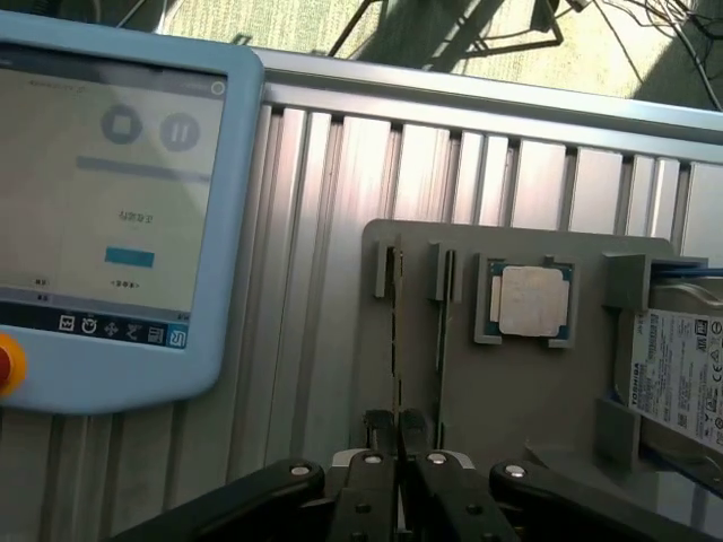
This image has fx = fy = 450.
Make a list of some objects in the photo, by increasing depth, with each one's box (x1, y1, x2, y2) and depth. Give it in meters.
1. blue tablet controller: [0, 12, 263, 414]; 0.261 m
2. gray mounting plate: [351, 220, 674, 470]; 0.290 m

